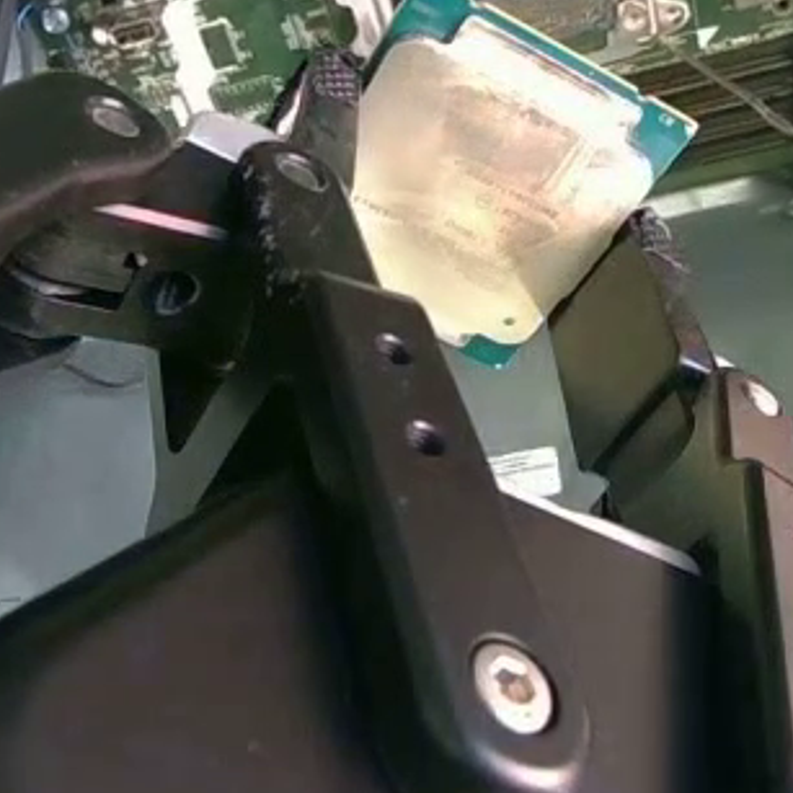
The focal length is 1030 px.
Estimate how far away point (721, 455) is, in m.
0.106
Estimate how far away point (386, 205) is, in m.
0.146
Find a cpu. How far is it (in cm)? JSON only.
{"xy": [492, 174], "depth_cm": 14.3}
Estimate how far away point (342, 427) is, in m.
0.076
